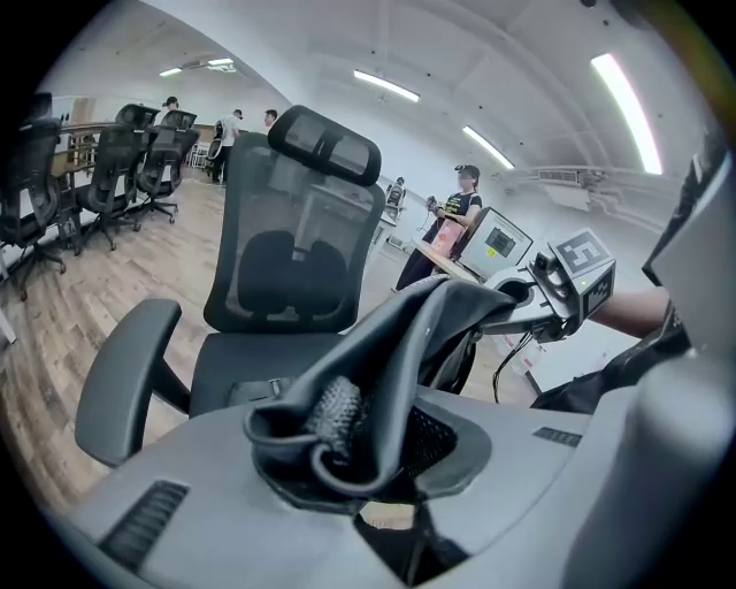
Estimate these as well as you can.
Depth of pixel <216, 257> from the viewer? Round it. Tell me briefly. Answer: Looking through the camera, pixel <216, 257> is about 1.16 m away.
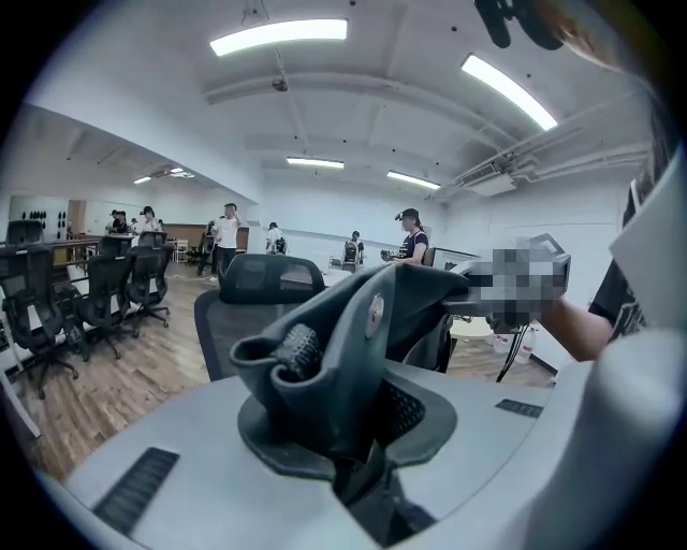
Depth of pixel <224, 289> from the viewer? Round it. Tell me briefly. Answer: Looking through the camera, pixel <224, 289> is about 0.43 m away.
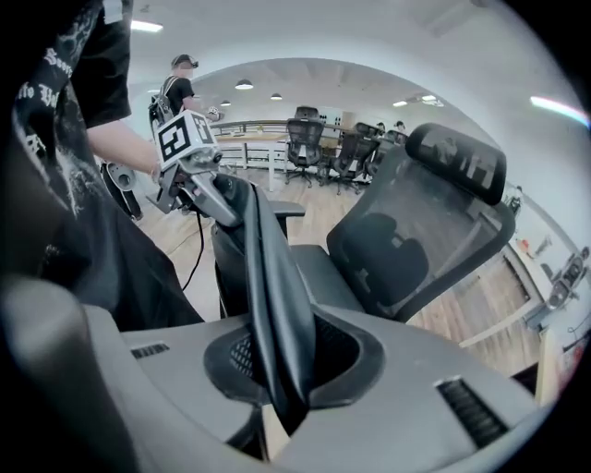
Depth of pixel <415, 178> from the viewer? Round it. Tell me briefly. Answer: Looking through the camera, pixel <415, 178> is about 0.38 m away.
